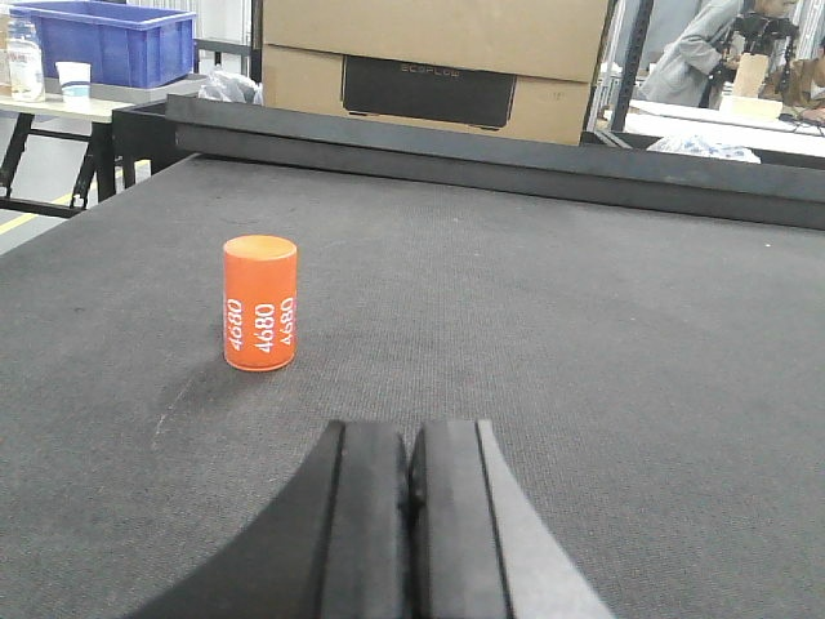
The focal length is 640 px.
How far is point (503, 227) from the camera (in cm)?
77.6
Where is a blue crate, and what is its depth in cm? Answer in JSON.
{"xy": [105, 39], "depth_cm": 150.4}
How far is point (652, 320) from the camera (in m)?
0.567
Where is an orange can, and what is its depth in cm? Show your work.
Location: (259, 303)
Edge pixels: (260, 235), (260, 372)
Apparent size = 372 − 235 = 137 px
Real size ≈ 8.9 cm
Depth = focal length × real size / apparent size = 640 × 8.9 / 137 = 41.6 cm
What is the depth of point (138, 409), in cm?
37.1
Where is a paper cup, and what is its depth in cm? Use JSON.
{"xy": [72, 80], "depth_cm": 145.5}
